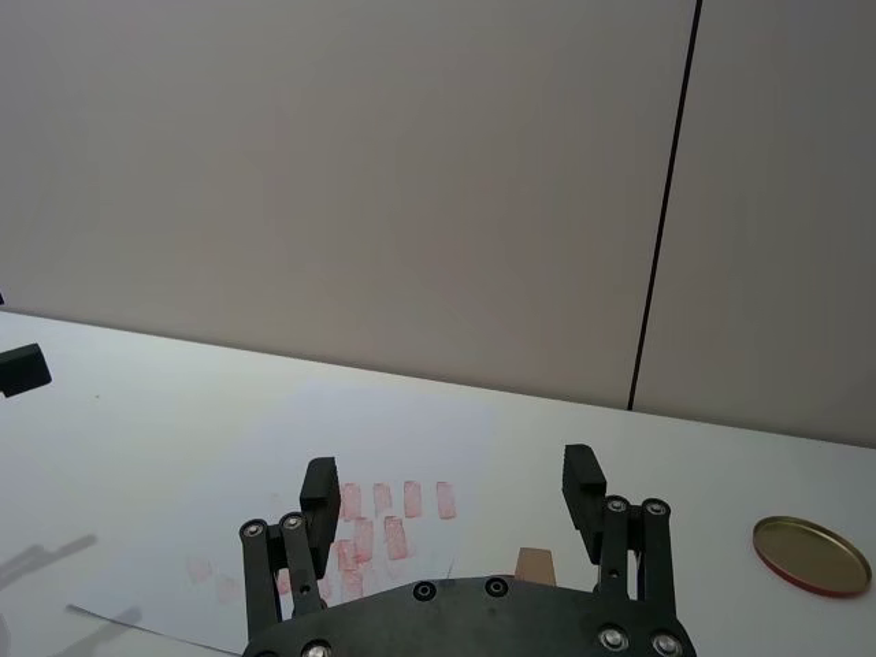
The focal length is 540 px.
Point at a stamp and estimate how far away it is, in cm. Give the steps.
Position in the image: (534, 561)
Edges: (516, 562), (553, 568)
Size in pixels = √((553 - 516)² + (568 - 562)²) = 37 px
Physical size ≈ 2.1 cm
Distance from the camera = focal length · physical size / size in pixels = 540 · 2.1 / 37 = 30.6 cm
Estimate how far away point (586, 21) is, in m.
0.403
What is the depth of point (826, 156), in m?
0.392
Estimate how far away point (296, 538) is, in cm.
13.2
